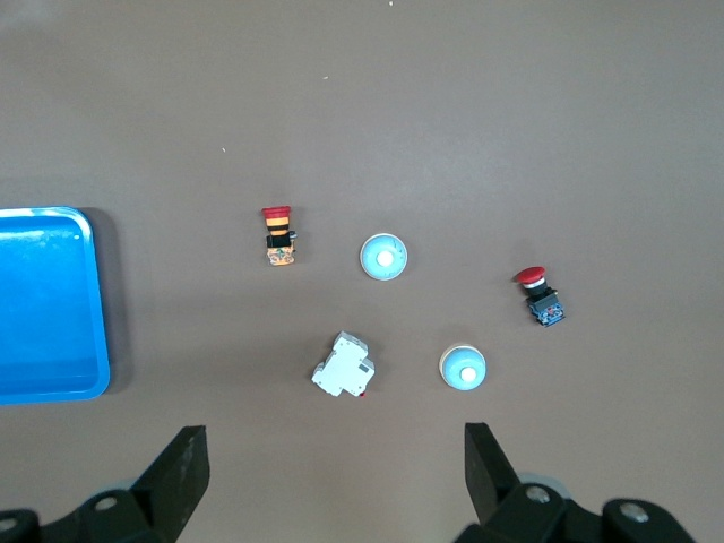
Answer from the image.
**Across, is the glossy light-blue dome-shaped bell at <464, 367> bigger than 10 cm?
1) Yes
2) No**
2

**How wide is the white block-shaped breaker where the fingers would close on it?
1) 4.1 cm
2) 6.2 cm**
2

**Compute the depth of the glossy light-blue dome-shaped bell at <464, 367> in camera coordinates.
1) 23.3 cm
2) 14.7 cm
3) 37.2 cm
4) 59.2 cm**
4

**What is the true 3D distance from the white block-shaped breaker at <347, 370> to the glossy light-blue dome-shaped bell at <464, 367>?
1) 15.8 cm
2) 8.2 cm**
1

